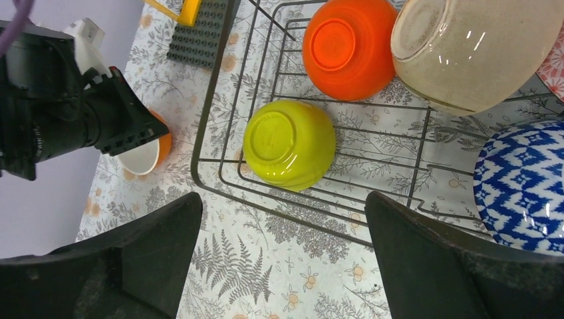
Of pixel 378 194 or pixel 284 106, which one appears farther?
pixel 284 106

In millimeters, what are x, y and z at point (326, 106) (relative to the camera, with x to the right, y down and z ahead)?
(53, -72, 366)

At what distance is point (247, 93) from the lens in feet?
1.417

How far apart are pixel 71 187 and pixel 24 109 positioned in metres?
0.483

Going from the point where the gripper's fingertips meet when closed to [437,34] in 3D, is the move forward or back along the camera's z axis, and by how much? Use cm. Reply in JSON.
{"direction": "forward", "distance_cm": 4.6}

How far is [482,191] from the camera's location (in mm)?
205

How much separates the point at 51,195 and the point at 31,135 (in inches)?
18.52

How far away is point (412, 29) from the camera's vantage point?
0.223 meters

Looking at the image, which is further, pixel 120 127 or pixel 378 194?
pixel 120 127

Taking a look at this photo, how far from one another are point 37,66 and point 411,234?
305 mm

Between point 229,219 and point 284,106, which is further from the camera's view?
point 229,219

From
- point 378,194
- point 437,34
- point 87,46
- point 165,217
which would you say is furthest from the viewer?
point 87,46

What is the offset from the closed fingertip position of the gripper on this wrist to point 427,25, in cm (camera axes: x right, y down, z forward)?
(10.5, -11.8, 5.9)

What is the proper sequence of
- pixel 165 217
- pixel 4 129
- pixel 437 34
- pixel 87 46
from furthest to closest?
pixel 87 46, pixel 4 129, pixel 437 34, pixel 165 217

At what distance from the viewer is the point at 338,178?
0.349 metres

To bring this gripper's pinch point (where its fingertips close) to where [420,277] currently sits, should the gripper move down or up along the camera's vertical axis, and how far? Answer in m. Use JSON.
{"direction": "down", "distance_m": 0.018}

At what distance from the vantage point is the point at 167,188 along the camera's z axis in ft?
1.641

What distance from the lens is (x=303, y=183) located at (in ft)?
1.066

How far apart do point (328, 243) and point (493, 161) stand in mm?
199

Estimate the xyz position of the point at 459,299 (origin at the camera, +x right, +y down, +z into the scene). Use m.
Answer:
(0.043, 0.033, 0.069)

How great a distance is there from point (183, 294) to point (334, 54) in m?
0.419

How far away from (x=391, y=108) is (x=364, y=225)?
0.136m

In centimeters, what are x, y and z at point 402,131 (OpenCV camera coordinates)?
(13.0, -3.5, 31.7)

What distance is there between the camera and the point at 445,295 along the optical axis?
0.248 ft

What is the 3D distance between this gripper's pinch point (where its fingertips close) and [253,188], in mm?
265

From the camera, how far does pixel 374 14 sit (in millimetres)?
266

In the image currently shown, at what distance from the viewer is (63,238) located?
2.176 feet
